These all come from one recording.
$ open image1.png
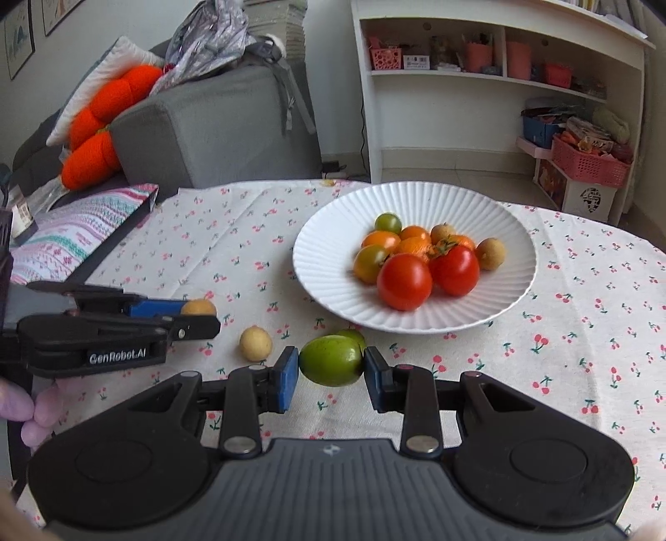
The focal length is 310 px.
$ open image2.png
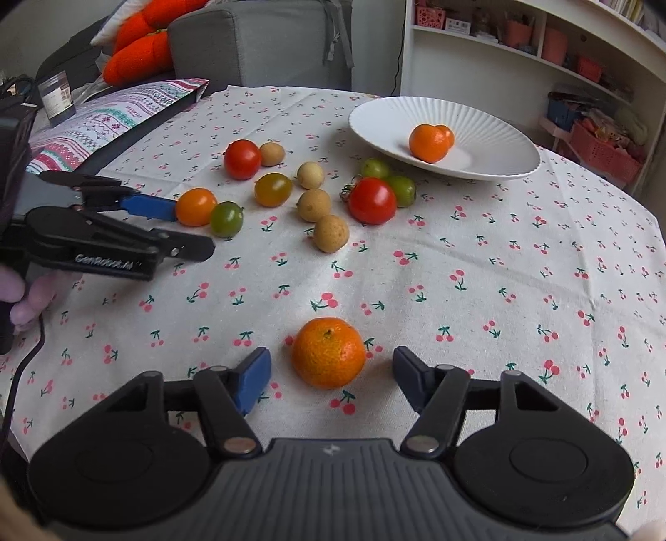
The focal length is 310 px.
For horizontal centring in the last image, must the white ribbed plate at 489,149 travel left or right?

Left

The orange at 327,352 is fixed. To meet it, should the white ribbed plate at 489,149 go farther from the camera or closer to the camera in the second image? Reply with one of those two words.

Closer

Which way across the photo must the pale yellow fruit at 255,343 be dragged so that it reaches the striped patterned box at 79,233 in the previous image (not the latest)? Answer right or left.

Left

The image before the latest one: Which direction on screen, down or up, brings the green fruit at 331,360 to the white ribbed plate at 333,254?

Up

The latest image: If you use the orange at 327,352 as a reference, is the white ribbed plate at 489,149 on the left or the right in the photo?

Right

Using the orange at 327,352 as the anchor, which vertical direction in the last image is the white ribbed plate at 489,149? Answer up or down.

Up

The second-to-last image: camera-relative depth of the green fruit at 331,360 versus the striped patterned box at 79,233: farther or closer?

Closer

